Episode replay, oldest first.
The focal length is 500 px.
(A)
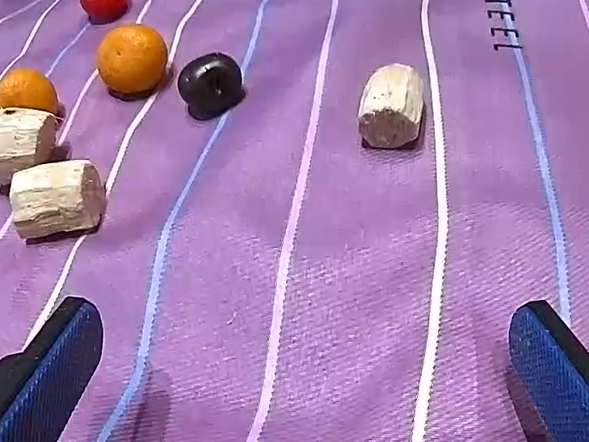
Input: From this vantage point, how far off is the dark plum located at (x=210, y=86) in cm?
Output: 20.7
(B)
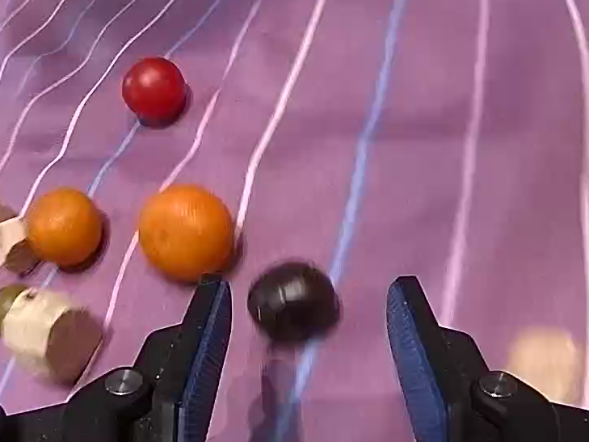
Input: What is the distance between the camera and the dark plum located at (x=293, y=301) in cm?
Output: 14.7
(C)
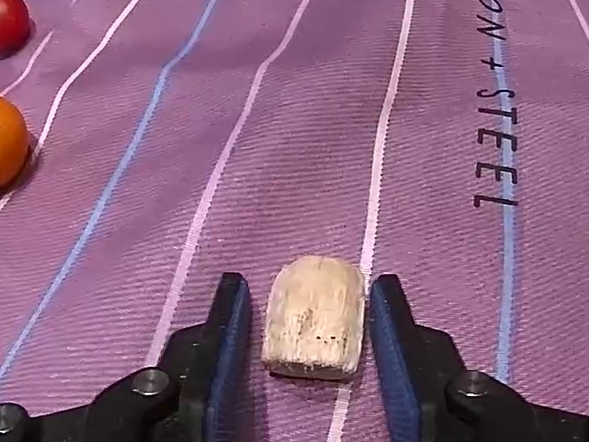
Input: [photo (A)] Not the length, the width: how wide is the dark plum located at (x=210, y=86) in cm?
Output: 2.9
